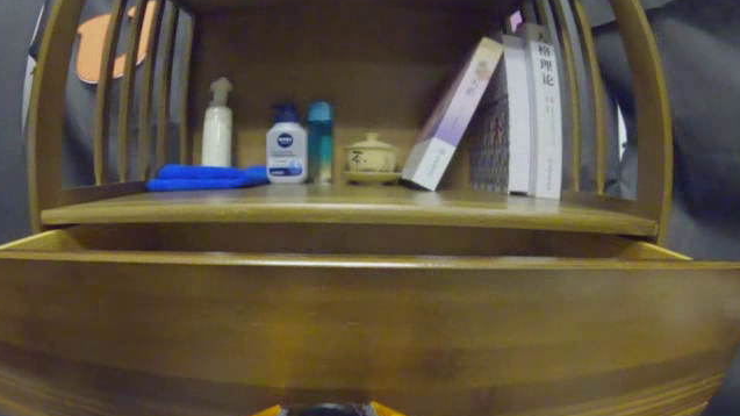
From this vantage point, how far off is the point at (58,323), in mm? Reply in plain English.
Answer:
The distance from the camera to the point at (58,323) is 132 mm.
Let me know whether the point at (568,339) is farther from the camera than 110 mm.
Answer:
Yes.
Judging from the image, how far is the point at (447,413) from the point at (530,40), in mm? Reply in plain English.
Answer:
Going straight from the point at (447,413) to the point at (530,40) covers 469 mm.
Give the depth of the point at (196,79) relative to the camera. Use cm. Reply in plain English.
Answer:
In camera coordinates, the point at (196,79) has a depth of 55.7 cm.
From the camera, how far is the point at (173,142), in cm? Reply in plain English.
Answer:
The point at (173,142) appears at a camera distance of 53.1 cm.
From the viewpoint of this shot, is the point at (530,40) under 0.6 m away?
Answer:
Yes.
